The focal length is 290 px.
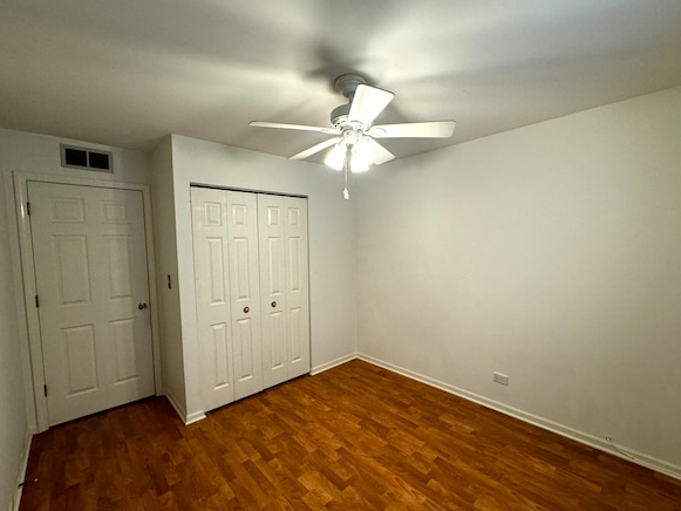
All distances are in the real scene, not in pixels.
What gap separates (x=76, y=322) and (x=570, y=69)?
383 centimetres

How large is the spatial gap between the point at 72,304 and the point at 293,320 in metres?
1.85

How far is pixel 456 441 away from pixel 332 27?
2.60 metres

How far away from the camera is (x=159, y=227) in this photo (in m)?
2.63

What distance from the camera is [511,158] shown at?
2.25 metres

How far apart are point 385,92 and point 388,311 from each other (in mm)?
2469

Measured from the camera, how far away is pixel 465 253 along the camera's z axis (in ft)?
8.36

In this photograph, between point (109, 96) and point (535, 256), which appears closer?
point (109, 96)

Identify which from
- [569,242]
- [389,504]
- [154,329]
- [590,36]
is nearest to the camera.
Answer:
[590,36]

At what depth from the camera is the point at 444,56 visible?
1.36 metres

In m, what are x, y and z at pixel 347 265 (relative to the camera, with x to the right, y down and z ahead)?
(0.10, 0.13, 3.52)

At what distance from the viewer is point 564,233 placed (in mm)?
2015

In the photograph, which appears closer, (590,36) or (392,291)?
(590,36)

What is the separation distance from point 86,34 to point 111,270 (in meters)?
1.96

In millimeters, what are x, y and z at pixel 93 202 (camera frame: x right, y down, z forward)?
(-2063, -442, 2481)

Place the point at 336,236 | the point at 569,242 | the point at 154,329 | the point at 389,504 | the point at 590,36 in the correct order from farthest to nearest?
the point at 336,236 > the point at 154,329 > the point at 569,242 > the point at 389,504 > the point at 590,36

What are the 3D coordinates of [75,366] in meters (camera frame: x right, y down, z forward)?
(-2.19, 0.92, 2.43)

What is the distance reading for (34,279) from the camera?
227 cm

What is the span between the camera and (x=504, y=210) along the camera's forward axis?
2.30m

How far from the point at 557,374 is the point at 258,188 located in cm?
292

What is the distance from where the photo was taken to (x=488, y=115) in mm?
1990

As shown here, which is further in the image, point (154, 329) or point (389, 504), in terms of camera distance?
point (154, 329)

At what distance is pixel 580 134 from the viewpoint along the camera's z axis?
75.8 inches
